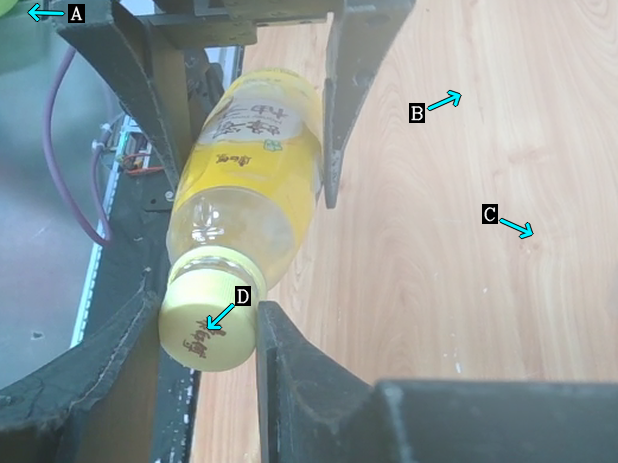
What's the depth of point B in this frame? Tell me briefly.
It's 21.4 inches away.
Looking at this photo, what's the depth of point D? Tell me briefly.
I'd say 5.3 inches.
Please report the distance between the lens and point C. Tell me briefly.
About 18.3 inches from the camera.
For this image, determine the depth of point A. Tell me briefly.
I'd say 28.2 inches.
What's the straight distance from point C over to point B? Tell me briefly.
~6.5 inches
